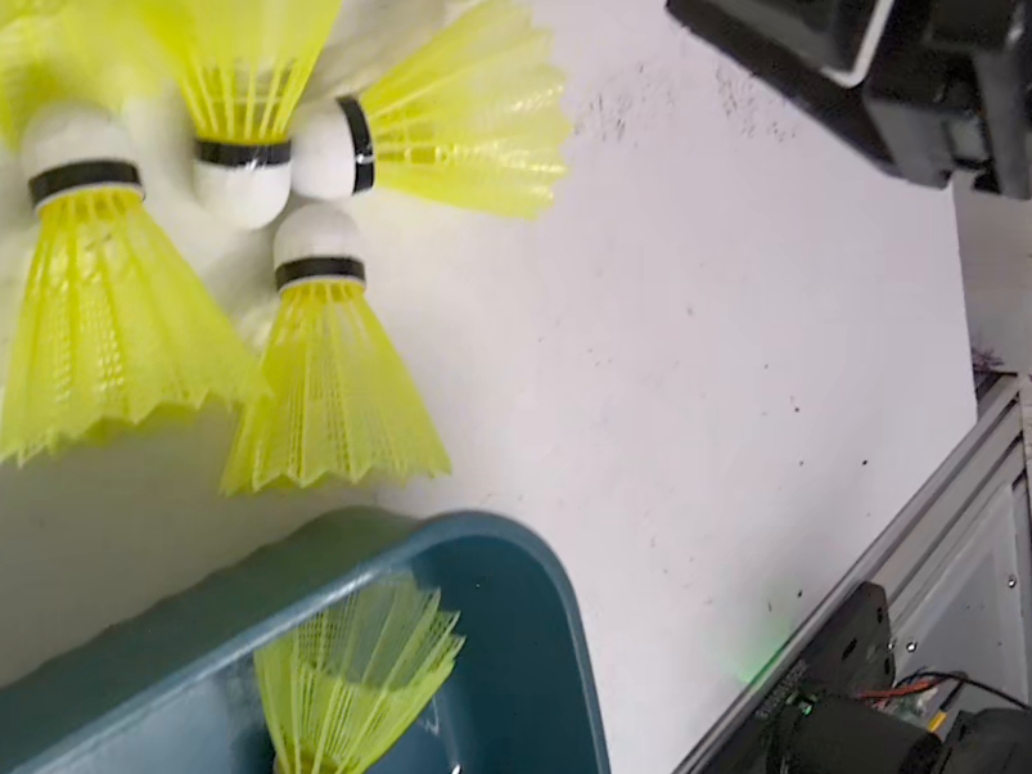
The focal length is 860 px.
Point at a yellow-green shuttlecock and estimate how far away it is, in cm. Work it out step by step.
Position in the image: (333, 424)
Edges: (314, 203), (335, 480)
Apparent span = sqrt((335 - 314)^2 + (480 - 203)^2) = 278 px
Physical span: about 7.7 cm
Depth = focal length * physical span / apparent span = 860 * 7.7 / 278 = 23.8 cm
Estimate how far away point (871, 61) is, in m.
0.17
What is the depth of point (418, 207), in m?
0.29
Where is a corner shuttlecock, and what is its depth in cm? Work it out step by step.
Position in the image: (127, 345)
Edges: (48, 109), (131, 424)
Apparent span = sqrt((131 - 48)^2 + (424 - 109)^2) = 326 px
Physical span: about 7.4 cm
Depth = focal length * physical span / apparent span = 860 * 7.4 / 326 = 19.5 cm
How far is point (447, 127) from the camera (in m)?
0.25
